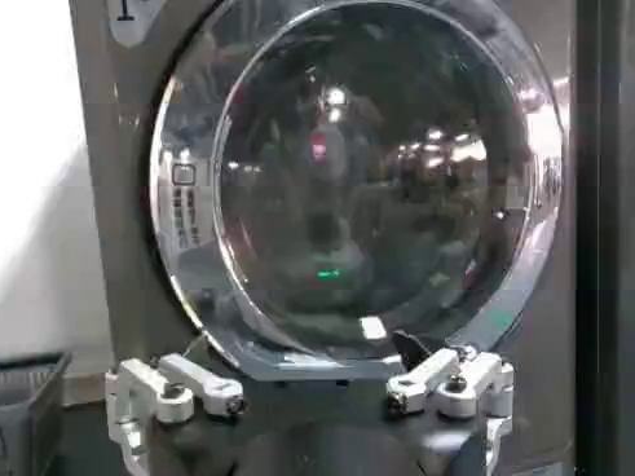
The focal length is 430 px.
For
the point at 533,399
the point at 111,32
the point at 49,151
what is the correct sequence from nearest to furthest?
the point at 111,32
the point at 533,399
the point at 49,151

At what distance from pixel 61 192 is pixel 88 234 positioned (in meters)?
0.14

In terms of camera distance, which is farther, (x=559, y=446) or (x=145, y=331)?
(x=559, y=446)

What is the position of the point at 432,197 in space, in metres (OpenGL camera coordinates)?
(0.158, 0.056, -0.605)

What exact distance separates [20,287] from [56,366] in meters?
0.34

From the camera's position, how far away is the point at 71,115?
3.667ft

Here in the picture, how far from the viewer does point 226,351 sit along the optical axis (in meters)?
0.48

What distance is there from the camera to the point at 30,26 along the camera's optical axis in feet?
3.47

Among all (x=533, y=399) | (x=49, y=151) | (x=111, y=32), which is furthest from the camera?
(x=49, y=151)

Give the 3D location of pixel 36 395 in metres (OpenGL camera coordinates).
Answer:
(-0.555, -0.312, -0.795)

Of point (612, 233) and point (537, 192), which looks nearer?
point (537, 192)

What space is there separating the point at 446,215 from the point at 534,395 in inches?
16.50

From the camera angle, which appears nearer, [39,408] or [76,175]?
[39,408]

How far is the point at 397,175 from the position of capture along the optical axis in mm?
598

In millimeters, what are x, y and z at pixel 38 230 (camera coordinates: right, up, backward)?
(-783, 20, -1129)

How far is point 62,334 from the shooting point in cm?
118.6

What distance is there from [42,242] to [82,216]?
0.429 feet

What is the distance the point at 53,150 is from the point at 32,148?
52mm

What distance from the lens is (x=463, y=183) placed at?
0.60 metres

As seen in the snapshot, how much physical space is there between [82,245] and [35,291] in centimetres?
18.6

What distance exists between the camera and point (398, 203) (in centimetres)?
60.1

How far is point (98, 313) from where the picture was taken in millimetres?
1213

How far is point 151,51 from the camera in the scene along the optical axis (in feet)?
1.75
